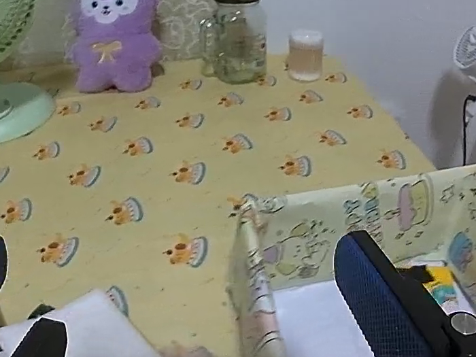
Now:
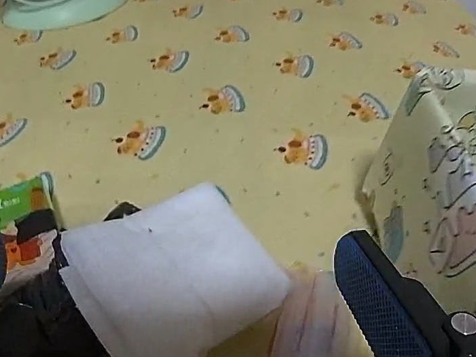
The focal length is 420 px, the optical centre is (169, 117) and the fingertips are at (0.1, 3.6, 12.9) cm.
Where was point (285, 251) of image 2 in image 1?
[164, 334]
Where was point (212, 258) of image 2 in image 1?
[98, 344]
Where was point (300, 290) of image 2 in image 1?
out of view
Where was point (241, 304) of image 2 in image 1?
out of view
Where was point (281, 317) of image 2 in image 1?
out of view
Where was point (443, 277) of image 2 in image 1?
[252, 356]
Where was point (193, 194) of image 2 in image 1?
[86, 299]
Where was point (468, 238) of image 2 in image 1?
[256, 333]
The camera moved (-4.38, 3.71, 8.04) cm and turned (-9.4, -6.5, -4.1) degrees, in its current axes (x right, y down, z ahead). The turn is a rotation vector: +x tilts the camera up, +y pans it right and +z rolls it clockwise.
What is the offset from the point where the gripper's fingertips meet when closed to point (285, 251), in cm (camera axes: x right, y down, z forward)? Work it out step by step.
Same point in image 1: (164, 334)
Lens distortion: too large to triangulate
Estimated depth ≈ 21.7 cm
Right of the camera ≈ 6.4 cm
Down from the camera ≈ 7.3 cm
Offset = (right, down, depth) − fingertips = (6.4, 7.3, 21.7) − (0.1, 3.6, 12.9) = (6.3, 3.7, 8.8) cm
Is that point where the fingertips would close? no
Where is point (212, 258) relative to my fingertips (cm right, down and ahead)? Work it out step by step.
Same point in image 1: (98, 344)
Lens distortion: too large to triangulate
Estimated depth ≈ 17.4 cm
Right of the camera ≈ 1.9 cm
Down from the camera ≈ 6.1 cm
Offset = (right, down, depth) − fingertips = (1.9, 6.1, 17.4) − (0.1, 3.6, 12.9) = (1.8, 2.5, 4.5) cm
Is that point where the fingertips would close? no
